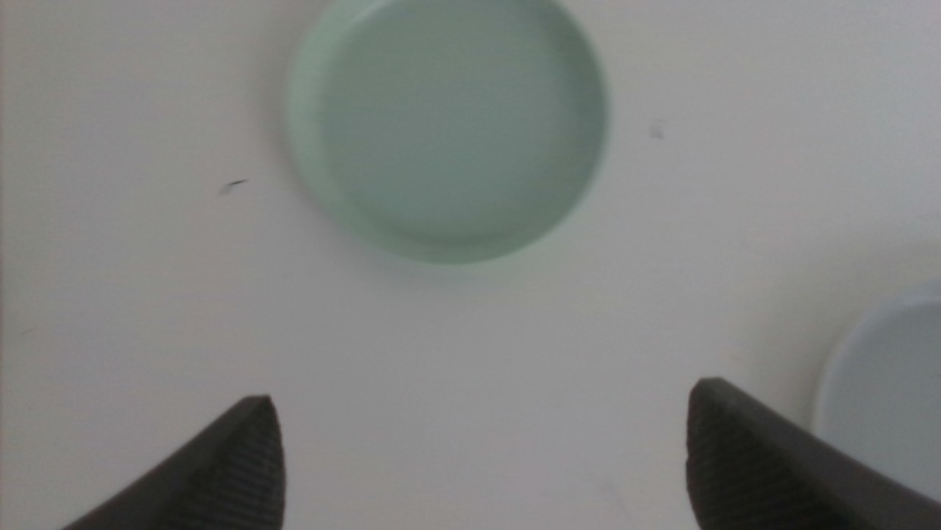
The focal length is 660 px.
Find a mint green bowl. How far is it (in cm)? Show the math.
Pixel: (449, 124)
Endpoints: (288, 131), (606, 131)
Span in pixels = 606 - 288 = 318 px
Real span ≈ 19.2 cm
Depth = focal length * real span / span in pixels = 660 * 19.2 / 318 = 39.8 cm
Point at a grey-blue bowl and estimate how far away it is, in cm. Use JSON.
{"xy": [890, 390], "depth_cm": 35.7}
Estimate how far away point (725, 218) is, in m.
0.388
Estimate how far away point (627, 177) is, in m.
0.396
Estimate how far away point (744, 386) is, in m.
0.365
